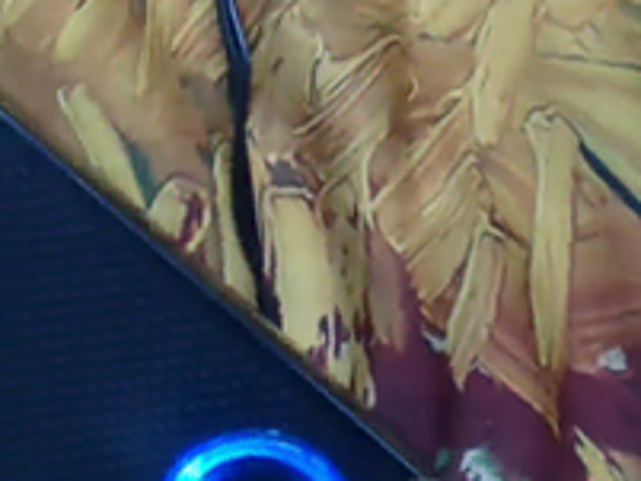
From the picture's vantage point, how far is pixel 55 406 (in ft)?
0.87

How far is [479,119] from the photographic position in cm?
32.9

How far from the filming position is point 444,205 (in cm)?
32.7

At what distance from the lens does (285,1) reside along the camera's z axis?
31.9cm

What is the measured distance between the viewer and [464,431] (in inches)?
13.10

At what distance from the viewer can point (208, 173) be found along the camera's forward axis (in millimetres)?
320

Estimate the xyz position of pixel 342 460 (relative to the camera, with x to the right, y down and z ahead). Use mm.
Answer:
(4, 41, 273)

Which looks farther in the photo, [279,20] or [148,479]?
[279,20]

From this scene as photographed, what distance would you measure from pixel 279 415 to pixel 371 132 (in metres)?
0.08

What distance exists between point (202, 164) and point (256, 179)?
0.01m

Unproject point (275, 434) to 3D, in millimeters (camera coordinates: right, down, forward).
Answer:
(-8, 36, 269)

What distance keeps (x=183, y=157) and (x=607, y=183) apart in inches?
3.85

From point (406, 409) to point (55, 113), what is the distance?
10.3 centimetres

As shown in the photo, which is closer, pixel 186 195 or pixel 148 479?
pixel 148 479

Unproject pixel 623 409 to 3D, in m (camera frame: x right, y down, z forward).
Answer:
(0.070, 0.039, 0.337)

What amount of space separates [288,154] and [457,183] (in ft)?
0.13

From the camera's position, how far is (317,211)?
1.062 ft

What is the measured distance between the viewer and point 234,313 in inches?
10.60

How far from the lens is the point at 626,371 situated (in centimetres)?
33.7
